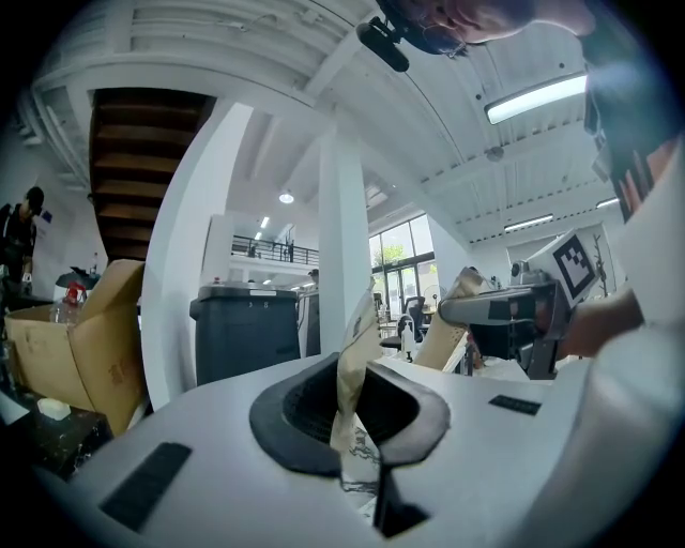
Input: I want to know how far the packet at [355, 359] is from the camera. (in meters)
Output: Approx. 0.087 m
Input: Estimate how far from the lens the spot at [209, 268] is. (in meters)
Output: Approx. 1.326 m
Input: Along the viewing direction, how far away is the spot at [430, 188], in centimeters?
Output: Approx. 204.3 cm
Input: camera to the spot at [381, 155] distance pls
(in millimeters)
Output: Approx. 1431 mm
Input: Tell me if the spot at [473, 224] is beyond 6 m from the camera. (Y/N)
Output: N
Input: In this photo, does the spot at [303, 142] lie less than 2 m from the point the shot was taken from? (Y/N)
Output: N
